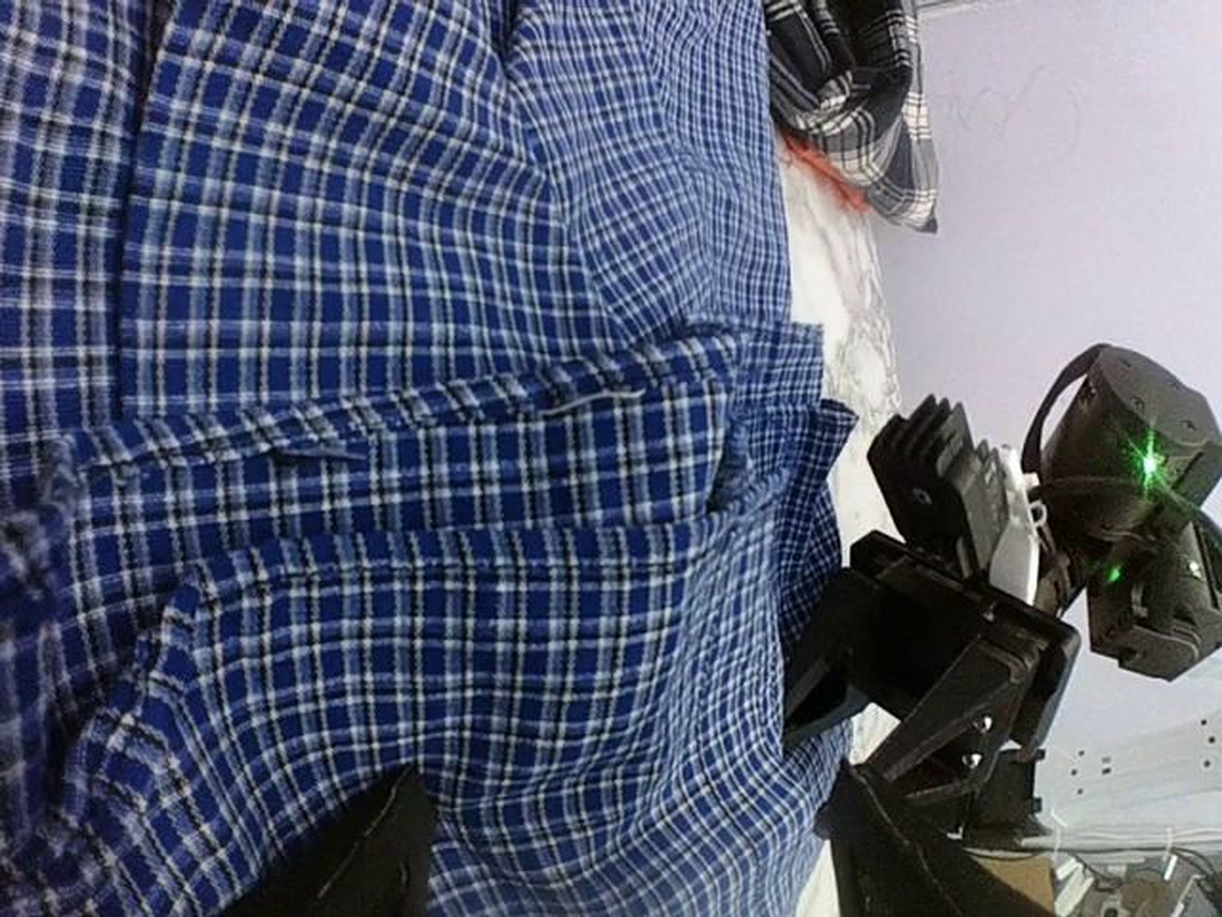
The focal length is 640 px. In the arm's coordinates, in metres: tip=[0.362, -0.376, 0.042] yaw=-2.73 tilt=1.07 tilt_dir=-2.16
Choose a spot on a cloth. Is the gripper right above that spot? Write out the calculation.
Cloth: pixel (846, 58)
Going straight down, the gripper lands at: (566, 789)
Gap right in the picture ~ 0.204 m
Gap up in the picture ~ 0.278 m
Picture right, in the arm's axes = (cos(yaw), sin(yaw)) = (cos(-2.73), sin(-2.73)) = (-0.916, -0.400)
Picture up, in the arm's axes = (-sin(yaw), cos(yaw)) = (0.400, -0.916)
Move = gap right * picture right + gap up * picture up = 0.204 * (-0.916, -0.400) + 0.278 * (0.400, -0.916) = (-0.076, -0.336) m
New position = tip + move = (0.362, -0.376) + (-0.076, -0.336) = (0.286, -0.712) m
Length of the move = sqrt((-0.076)**2 + (-0.336)**2) = 0.344 m
Lined up (within 0.02 m)? 0.344 >= 0.02, so no
